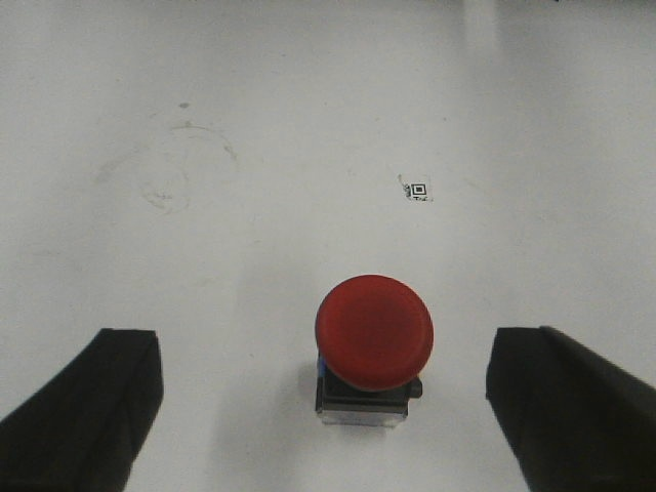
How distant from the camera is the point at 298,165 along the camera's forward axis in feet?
0.951

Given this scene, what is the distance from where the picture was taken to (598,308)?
0.249 metres

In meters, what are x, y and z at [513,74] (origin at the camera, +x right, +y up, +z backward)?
(0.122, 0.104, -0.337)

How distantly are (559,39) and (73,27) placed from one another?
34.1 centimetres

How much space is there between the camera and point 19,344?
0.229 metres

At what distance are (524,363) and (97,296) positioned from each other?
0.205 m

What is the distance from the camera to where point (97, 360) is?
0.095 meters

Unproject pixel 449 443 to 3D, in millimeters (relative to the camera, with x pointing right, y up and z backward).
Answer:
(52, -91, -218)

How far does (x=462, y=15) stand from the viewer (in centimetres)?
37.5

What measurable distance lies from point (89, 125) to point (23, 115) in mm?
42

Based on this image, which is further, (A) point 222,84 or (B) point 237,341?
(A) point 222,84

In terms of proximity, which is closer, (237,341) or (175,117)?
(237,341)

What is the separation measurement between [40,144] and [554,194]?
0.960 ft

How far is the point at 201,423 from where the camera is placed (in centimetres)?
21.9

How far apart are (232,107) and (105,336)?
9.23 inches

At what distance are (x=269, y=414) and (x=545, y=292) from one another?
5.77 inches

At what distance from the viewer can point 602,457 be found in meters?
0.076

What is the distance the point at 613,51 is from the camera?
353 millimetres

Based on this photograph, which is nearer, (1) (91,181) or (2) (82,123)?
(1) (91,181)

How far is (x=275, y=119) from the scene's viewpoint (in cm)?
31.0

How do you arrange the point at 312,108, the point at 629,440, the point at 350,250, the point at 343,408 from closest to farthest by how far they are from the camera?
the point at 629,440 → the point at 343,408 → the point at 350,250 → the point at 312,108

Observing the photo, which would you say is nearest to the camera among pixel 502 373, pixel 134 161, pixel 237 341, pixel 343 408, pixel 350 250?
pixel 502 373

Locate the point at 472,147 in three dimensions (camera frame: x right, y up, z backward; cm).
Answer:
(8.5, 4.9, -30.0)
